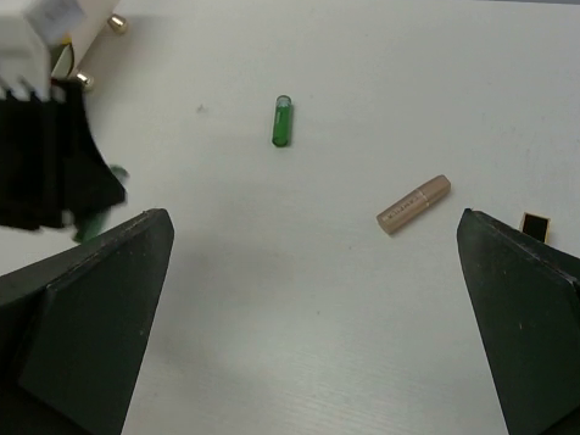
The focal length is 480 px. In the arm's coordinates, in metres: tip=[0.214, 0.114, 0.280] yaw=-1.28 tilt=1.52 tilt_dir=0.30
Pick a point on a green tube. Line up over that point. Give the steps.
Green tube: pixel (284, 109)
Spot straight below the gripper: (367, 404)
Error right in the picture ≈ -0.075 m
Error up in the picture ≈ 0.313 m
Picture right, in the arm's axes = (cos(yaw), sin(yaw)) = (cos(-1.28), sin(-1.28)) = (0.287, -0.958)
Picture up, in the arm's axes = (-sin(yaw), cos(yaw)) = (0.958, 0.287)
Move = error right × picture right + error up × picture up = -0.075 × (0.287, -0.958) + 0.313 × (0.958, 0.287) = (0.278, 0.162) m
Goal = tip + move = (0.214, 0.114) + (0.278, 0.162) = (0.492, 0.276) m
Length of the move = √(0.278² + 0.162²) = 0.322 m
Already lined up (within 0.02 m)? 0.322 ≥ 0.02, so no
